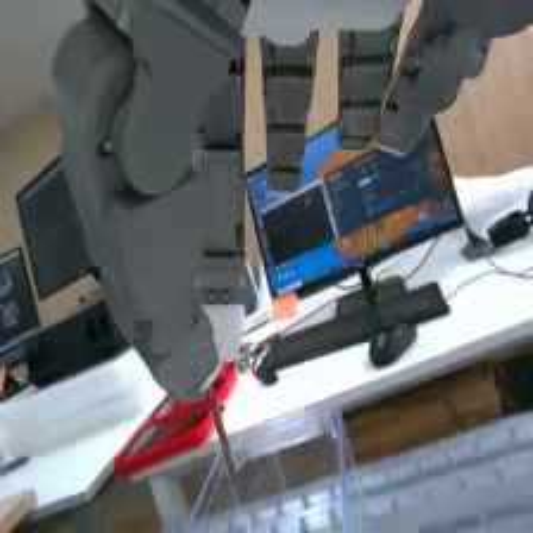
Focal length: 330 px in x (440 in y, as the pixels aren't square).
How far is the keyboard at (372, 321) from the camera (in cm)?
71.9
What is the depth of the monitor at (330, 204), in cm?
89.2
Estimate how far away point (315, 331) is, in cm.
85.7
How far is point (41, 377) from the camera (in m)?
1.03
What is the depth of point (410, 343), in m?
0.60
